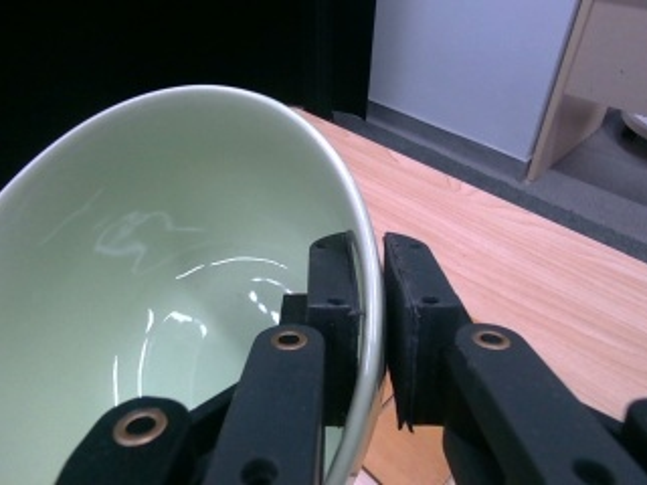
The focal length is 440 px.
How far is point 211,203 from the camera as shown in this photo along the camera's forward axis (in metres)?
0.175

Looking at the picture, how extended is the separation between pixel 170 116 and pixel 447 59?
1578 millimetres

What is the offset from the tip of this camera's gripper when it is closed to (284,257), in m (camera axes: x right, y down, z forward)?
(-0.025, -0.001, 0.058)

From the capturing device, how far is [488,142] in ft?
5.191

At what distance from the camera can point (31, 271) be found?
0.160 meters

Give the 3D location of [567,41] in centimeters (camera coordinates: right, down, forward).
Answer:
(69.8, -57.6, 124.0)

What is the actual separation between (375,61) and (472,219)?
152.5 centimetres

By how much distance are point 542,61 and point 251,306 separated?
1.448m

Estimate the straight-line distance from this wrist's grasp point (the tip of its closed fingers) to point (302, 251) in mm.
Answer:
55

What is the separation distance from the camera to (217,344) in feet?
0.562

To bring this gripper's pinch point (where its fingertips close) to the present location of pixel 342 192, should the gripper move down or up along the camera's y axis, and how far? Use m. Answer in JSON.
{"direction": "up", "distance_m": 0.017}

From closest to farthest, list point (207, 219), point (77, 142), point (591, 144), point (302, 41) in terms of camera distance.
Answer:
point (77, 142)
point (207, 219)
point (302, 41)
point (591, 144)

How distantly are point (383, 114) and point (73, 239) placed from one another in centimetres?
181.2

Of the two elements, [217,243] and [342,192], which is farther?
[217,243]

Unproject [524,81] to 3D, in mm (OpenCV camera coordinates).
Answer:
(639, -511, 1380)

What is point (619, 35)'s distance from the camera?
45.71 inches

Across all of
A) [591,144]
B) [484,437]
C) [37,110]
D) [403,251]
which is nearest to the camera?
[484,437]

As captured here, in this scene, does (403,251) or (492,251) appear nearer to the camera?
(403,251)

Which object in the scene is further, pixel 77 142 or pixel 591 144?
pixel 591 144

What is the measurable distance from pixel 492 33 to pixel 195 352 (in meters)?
1.513

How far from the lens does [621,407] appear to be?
277mm

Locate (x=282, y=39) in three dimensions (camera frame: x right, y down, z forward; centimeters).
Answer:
(-13.3, -65.7, 141.5)

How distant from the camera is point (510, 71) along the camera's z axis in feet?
4.576

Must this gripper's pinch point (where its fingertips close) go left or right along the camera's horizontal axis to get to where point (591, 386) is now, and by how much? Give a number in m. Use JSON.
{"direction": "right", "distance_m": 0.168}

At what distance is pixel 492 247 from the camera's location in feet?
1.294

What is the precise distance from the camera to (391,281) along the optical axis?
0.287 feet

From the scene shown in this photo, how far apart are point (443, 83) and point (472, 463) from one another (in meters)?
1.699
